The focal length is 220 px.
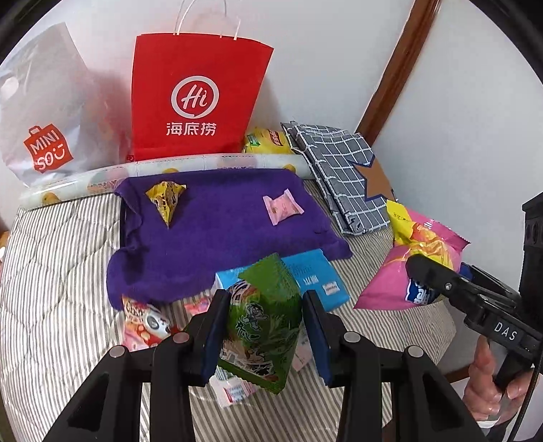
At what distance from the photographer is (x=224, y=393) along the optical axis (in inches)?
7.04

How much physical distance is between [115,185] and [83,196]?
7.2 centimetres

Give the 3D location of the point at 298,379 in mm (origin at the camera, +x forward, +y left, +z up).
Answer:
(222, -36, -197)

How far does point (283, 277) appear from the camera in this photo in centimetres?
11.4

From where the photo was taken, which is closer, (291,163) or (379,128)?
(291,163)

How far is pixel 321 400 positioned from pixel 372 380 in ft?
0.791

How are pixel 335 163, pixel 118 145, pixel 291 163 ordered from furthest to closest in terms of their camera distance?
1. pixel 335 163
2. pixel 291 163
3. pixel 118 145

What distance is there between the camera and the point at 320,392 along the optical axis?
0.215 metres

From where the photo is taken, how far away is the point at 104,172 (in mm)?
291

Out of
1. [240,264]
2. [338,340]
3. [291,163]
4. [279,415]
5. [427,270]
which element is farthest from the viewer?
[291,163]

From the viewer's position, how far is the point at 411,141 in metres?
0.557

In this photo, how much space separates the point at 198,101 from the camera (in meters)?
0.334

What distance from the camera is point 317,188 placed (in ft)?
1.709

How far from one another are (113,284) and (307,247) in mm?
300

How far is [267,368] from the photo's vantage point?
0.100 meters

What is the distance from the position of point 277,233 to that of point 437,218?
1.640 ft

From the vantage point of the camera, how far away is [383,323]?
12.42 inches

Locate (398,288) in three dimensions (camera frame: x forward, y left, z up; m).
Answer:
(0.144, -0.099, -0.050)

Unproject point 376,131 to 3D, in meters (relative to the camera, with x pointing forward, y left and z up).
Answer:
(0.661, -0.363, 0.317)

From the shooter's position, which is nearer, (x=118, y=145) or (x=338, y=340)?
(x=338, y=340)

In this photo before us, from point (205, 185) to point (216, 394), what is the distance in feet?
1.100

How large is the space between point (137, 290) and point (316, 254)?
234 millimetres
